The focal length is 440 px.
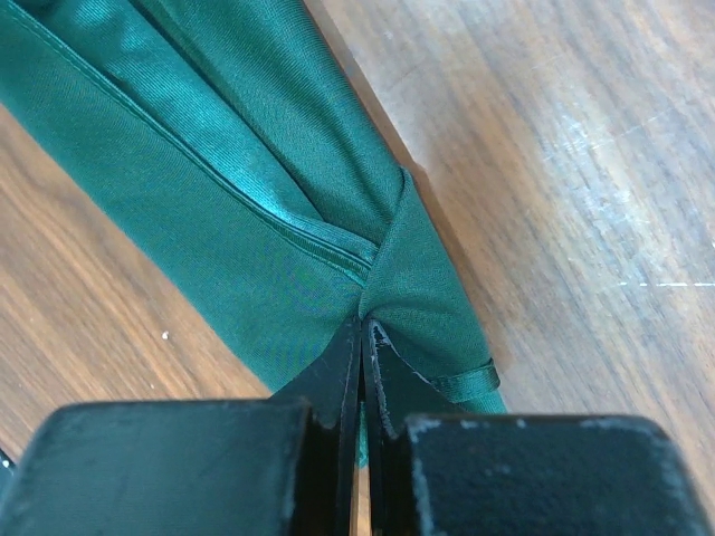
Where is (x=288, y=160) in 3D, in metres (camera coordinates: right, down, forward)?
(-0.024, -0.036, 0.139)

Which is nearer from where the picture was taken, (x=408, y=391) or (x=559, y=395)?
(x=408, y=391)

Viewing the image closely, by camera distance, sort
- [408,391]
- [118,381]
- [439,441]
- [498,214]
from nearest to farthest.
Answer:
1. [439,441]
2. [408,391]
3. [498,214]
4. [118,381]

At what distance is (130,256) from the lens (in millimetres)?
173

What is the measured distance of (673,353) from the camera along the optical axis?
5.32 inches

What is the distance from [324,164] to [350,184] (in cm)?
1.0

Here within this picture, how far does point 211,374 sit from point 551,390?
134mm

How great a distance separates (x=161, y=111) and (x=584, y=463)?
0.155 m

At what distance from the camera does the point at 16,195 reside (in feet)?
0.578

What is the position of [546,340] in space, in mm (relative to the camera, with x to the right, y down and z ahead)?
(59, 21, 144)

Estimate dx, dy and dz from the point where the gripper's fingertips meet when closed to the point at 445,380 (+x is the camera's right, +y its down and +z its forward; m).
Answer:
(0.027, 0.017, -0.005)

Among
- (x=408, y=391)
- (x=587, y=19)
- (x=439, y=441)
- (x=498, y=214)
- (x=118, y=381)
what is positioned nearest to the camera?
(x=439, y=441)

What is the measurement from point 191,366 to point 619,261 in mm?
166

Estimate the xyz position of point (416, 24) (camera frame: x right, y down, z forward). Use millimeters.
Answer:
(14, -69, 120)

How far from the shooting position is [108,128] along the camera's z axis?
0.150 m

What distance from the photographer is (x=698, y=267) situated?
0.125 metres

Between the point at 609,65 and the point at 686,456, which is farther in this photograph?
the point at 686,456

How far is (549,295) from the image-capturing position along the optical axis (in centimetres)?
13.8

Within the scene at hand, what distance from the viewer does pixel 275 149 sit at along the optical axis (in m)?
0.139

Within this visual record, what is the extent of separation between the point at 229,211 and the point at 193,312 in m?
0.050

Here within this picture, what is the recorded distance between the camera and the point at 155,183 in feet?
0.501

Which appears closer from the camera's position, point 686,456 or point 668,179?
point 668,179

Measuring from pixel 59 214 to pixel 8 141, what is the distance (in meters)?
0.032

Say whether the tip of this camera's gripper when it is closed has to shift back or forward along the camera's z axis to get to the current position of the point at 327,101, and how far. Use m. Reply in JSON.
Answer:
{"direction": "back", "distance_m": 0.022}

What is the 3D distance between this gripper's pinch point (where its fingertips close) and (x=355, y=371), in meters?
0.052

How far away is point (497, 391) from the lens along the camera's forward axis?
0.151 meters

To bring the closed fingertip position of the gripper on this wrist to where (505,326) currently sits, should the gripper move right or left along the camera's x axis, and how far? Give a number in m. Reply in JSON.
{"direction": "right", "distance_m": 0.047}
